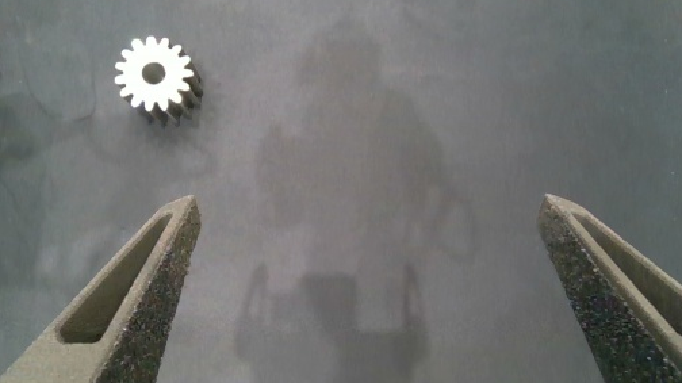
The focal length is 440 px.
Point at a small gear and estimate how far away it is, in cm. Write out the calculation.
Location: (157, 79)
Edges: (132, 107), (185, 54)
Size in the image = sqrt((185 - 132)**2 + (107 - 54)**2) = 75 px
Actual size ~ 4.8 cm
Depth = focal length * actual size / size in the image = 440 * 4.8 / 75 = 28.2 cm
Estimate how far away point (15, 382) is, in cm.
6.9
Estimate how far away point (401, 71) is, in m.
0.323
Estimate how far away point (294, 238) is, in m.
0.309
